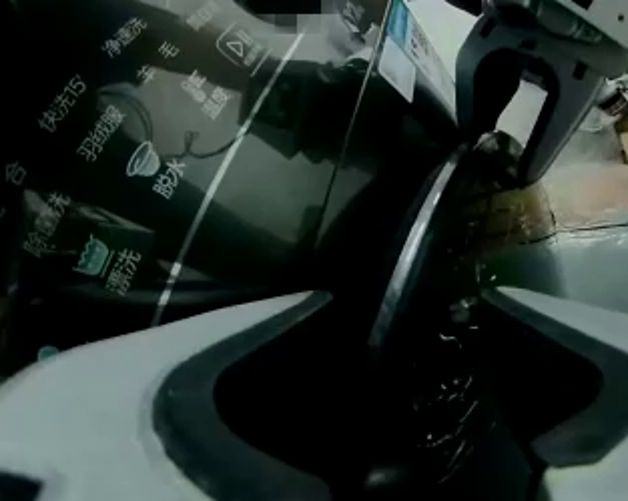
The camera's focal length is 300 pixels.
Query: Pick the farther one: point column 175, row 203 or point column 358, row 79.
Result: Point column 358, row 79.
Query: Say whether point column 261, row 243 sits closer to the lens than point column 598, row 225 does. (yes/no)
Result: Yes.
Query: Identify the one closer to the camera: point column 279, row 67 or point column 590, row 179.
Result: Point column 279, row 67.
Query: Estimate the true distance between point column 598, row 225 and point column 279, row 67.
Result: 82 cm.
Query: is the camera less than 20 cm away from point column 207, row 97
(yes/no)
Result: Yes.
